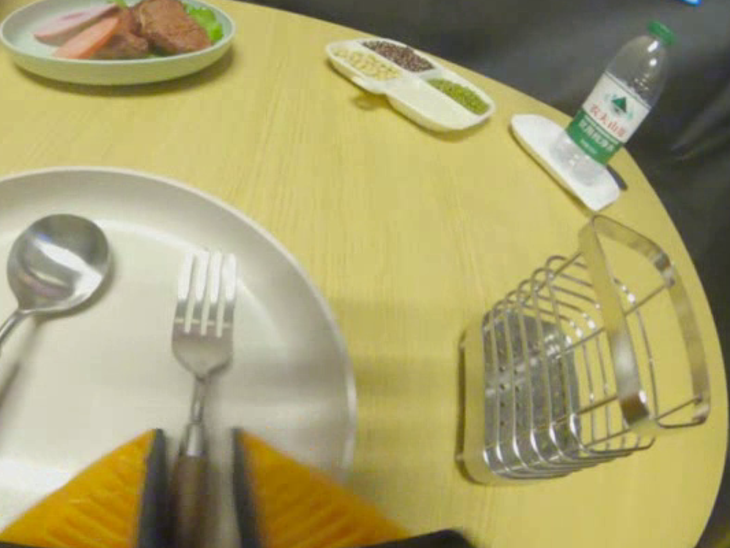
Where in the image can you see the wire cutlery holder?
[577, 366]

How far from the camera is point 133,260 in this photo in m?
0.186

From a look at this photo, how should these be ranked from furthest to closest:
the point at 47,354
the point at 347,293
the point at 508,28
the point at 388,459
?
the point at 508,28
the point at 347,293
the point at 388,459
the point at 47,354

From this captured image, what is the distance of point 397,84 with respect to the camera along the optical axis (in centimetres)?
39.9

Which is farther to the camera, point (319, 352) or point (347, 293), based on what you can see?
point (347, 293)

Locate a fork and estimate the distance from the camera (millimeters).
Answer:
[203,317], 179 millimeters

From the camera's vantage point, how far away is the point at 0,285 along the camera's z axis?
0.481ft

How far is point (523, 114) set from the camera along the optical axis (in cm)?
51.8

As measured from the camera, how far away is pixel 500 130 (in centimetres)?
44.9

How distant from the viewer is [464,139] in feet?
1.326

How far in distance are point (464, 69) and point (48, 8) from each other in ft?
1.706

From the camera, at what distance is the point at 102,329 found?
6.36 inches

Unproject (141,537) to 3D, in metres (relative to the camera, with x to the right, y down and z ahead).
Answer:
(-0.042, 0.068, 0.073)

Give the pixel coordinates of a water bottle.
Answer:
[611, 110]

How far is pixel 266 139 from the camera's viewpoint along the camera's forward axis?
296 millimetres

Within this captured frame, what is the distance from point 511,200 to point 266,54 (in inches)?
10.77

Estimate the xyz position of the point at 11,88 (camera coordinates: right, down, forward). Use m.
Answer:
(-0.254, -0.168, 0.234)

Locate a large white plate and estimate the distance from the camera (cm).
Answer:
[91, 196], 18.2 cm

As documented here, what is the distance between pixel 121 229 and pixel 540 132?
45.7 cm

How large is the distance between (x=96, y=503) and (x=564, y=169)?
0.492m

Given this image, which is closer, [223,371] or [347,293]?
[223,371]
